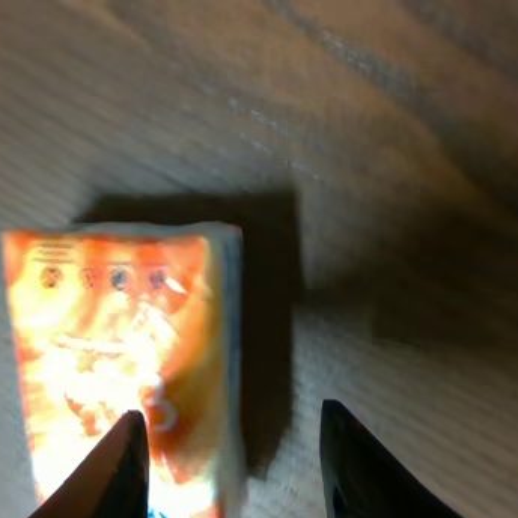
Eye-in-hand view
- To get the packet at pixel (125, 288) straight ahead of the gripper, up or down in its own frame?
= up
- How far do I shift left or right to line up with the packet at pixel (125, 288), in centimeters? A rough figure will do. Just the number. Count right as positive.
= -2
